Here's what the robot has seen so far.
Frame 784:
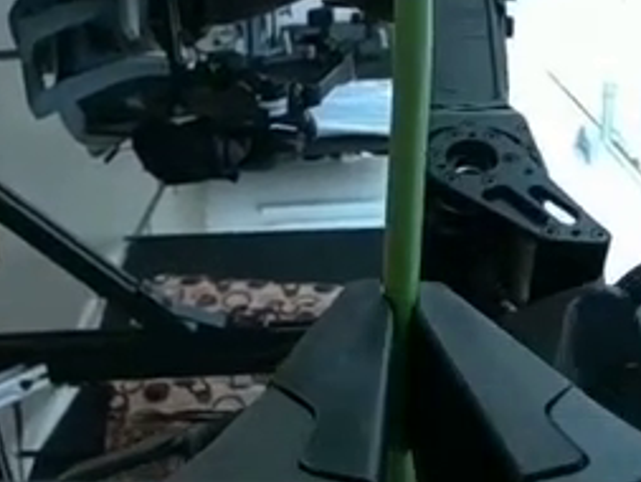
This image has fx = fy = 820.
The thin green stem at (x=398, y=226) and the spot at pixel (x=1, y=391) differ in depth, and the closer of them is the thin green stem at (x=398, y=226).
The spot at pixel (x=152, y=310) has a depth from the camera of 67.1 cm.
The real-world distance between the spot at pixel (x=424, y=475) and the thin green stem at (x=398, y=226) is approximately 3.1 cm.
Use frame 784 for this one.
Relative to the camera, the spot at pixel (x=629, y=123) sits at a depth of 474.7 cm.
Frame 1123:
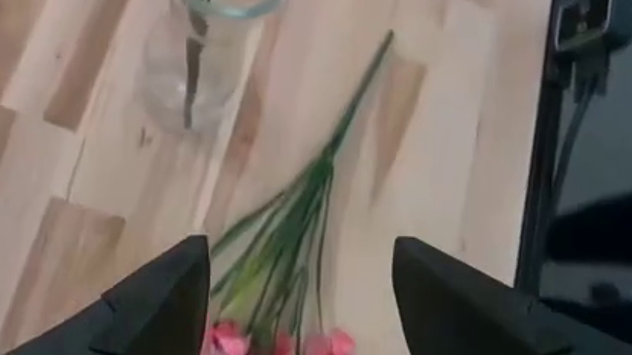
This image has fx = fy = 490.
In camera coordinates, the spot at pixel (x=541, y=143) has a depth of 42.6 cm.
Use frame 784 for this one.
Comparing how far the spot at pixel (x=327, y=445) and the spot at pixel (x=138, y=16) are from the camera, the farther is the spot at pixel (x=138, y=16).
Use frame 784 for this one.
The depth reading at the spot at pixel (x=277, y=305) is 371.7 cm.
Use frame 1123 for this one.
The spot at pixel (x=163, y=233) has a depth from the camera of 29.6 cm.
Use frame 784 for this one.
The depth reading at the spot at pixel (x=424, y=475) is 8.9 cm.
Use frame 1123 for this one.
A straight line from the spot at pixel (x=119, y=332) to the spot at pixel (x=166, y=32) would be 29.2 cm long.
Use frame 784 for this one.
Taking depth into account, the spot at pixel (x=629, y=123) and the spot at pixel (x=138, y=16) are 360.6 cm apart.
